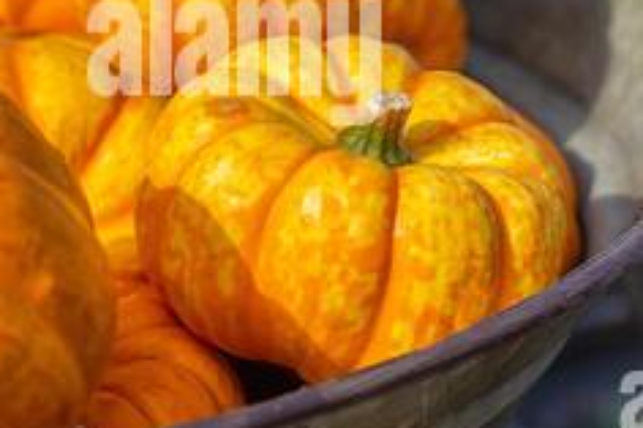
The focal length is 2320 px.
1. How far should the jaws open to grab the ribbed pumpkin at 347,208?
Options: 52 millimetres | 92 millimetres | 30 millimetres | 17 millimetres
92 millimetres
